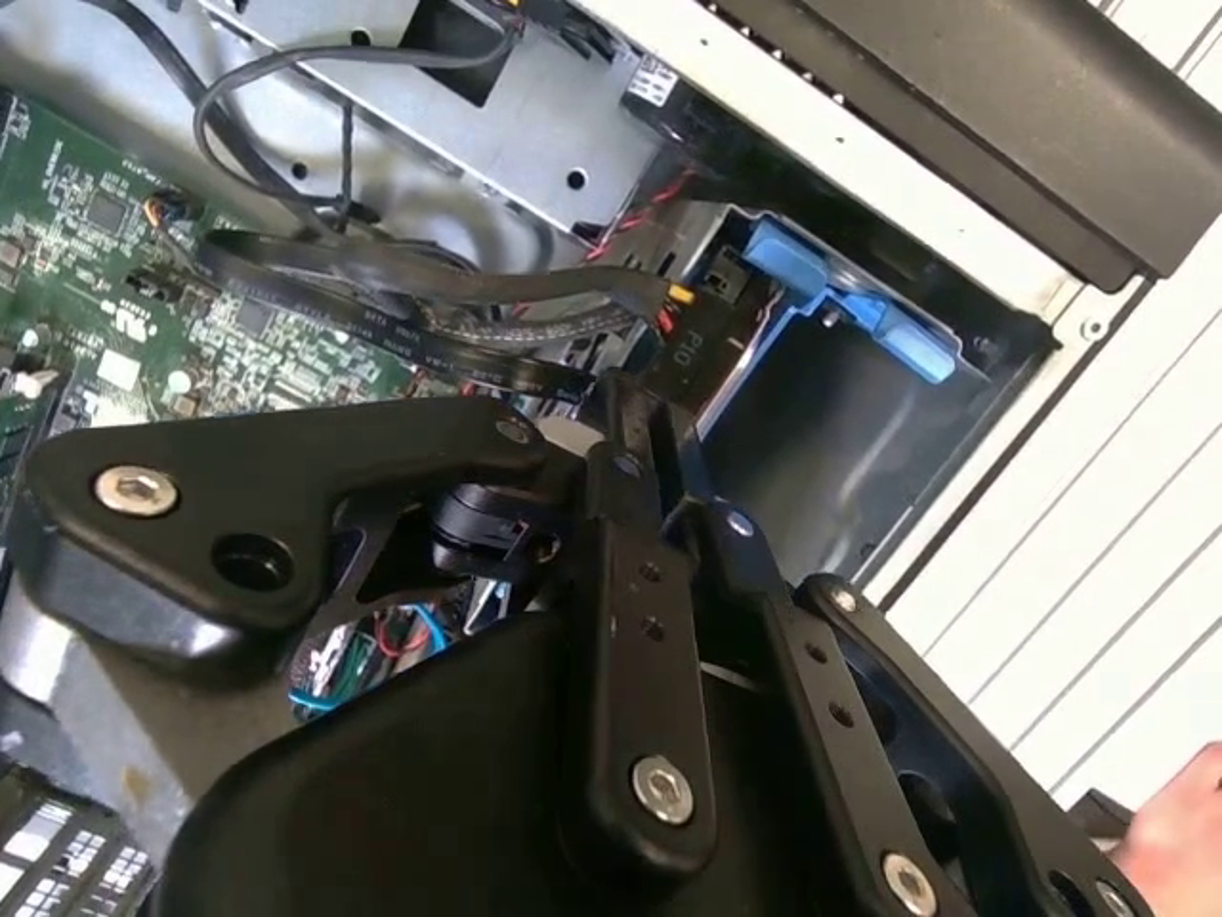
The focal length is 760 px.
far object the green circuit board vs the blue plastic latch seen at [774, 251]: The green circuit board
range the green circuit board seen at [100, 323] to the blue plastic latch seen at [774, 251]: 26.1 cm
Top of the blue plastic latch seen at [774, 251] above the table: 15.7 cm
